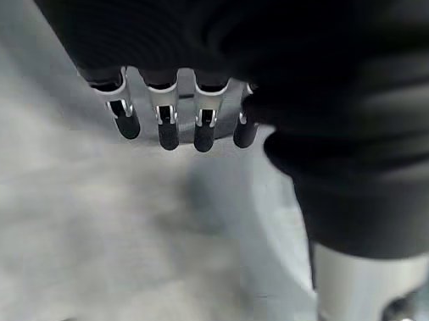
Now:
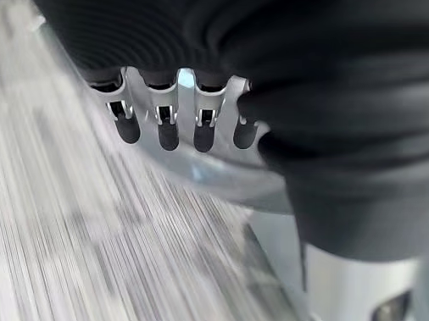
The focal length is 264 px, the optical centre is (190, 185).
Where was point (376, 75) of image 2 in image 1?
on the gripper
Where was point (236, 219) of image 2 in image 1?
hidden
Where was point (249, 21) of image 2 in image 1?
on the gripper
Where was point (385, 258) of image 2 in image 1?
on the gripper
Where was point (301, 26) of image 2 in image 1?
on the gripper
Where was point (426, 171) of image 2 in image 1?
on the gripper
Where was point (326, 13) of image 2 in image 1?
on the gripper
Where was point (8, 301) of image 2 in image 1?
out of view
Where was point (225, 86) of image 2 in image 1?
on the gripper
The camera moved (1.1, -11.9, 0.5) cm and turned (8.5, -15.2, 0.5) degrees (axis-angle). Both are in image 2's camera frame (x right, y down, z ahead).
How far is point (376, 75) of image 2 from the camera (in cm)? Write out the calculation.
Same point in image 1: it moves with the camera, so can't triangulate
Depth by eye ~ 5.2 cm
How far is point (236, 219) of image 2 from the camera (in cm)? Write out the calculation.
Same point in image 1: hidden, so can't triangulate
Depth by eye ~ 62.2 cm
